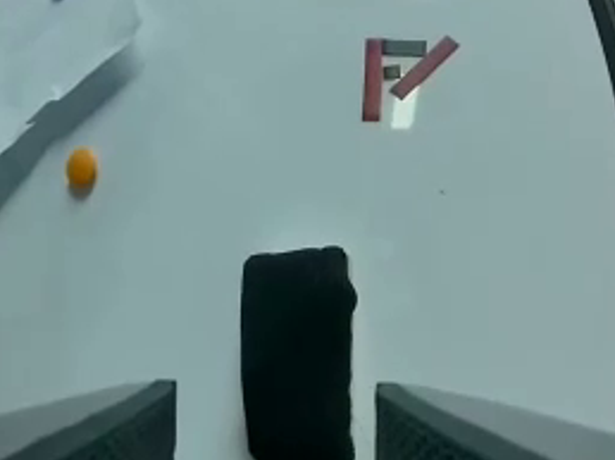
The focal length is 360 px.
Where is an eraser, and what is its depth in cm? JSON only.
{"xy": [299, 363], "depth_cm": 16.1}
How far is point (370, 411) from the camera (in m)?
0.175
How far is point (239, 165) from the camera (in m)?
0.224
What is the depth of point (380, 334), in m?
0.181
